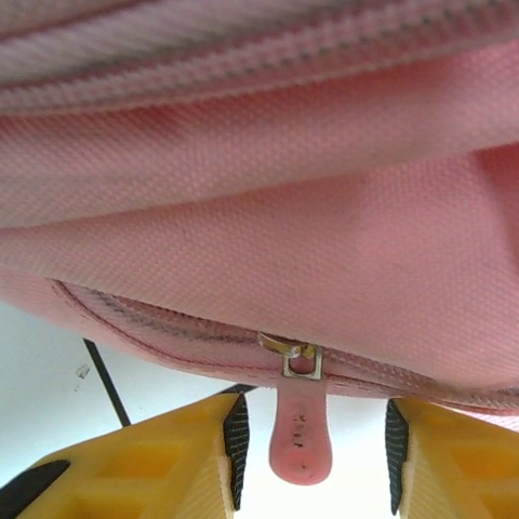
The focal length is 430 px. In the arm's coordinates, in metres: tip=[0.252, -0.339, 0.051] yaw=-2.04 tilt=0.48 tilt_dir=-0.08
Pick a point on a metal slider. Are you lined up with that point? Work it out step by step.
Metal slider: at (302, 360)
Spot straight below the gripper: (315, 417)
Error right in the picture: about -0.001 m
Error up in the picture: about 0.014 m
Picture right, in the arm's axes = (cos(yaw), sin(yaw)) = (cos(-2.04), sin(-2.04)) = (-0.452, -0.892)
Picture up, in the arm's axes = (-sin(yaw), cos(yaw)) = (0.892, -0.452)
Move = error right * picture right + error up * picture up = -0.001 * (-0.452, -0.892) + 0.014 * (0.892, -0.452) = (0.013, -0.005) m
New position = tip + move = (0.252, -0.339) + (0.013, -0.005) = (0.265, -0.344) m
Distance to move = sqrt(0.013^2 + (-0.005)^2) = 0.014 m
Lined up (within 0.02 m)? 0.014 < 0.02, so yes
